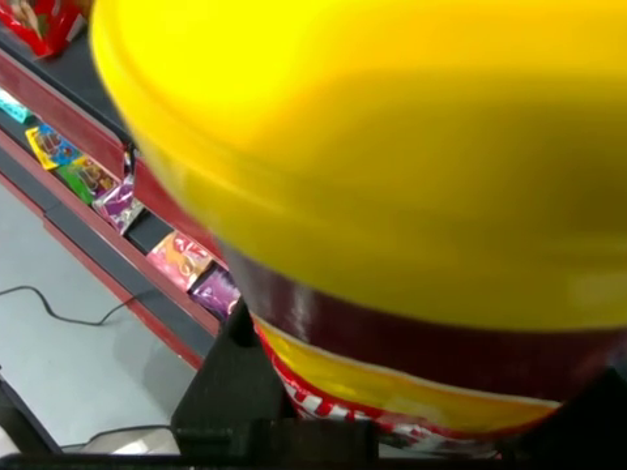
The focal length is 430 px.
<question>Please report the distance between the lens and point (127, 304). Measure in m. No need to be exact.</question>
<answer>1.26 metres</answer>
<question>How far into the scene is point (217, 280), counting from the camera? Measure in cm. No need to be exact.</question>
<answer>77 centimetres</answer>
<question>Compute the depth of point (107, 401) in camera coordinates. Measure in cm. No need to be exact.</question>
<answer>118 centimetres</answer>
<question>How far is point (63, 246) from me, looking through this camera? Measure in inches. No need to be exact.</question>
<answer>54 inches</answer>
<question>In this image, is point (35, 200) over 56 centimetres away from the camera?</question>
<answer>Yes</answer>
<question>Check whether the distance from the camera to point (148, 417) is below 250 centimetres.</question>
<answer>Yes</answer>
